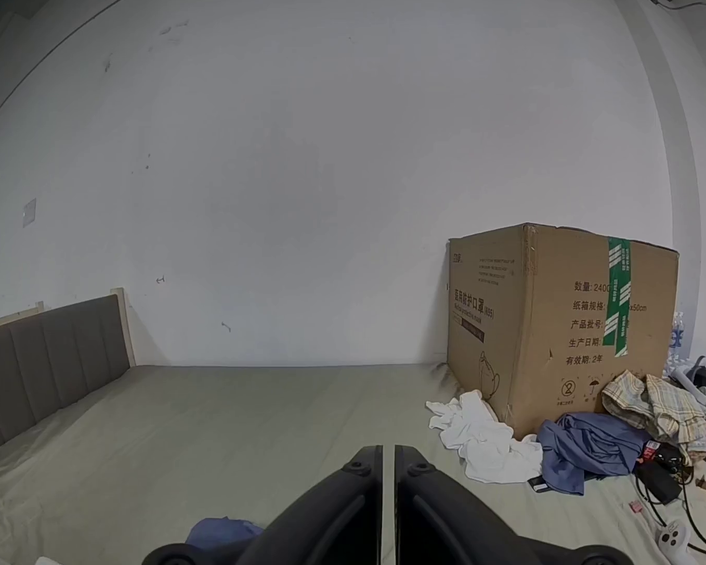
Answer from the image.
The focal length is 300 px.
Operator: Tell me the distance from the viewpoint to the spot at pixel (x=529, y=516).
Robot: The spot at pixel (x=529, y=516) sits about 0.317 meters away.
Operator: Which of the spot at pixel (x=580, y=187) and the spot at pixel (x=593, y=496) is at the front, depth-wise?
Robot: the spot at pixel (x=593, y=496)
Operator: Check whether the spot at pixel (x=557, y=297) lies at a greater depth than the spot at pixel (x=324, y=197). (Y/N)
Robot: N
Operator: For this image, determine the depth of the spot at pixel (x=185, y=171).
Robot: Somewhere near 1.152 meters.
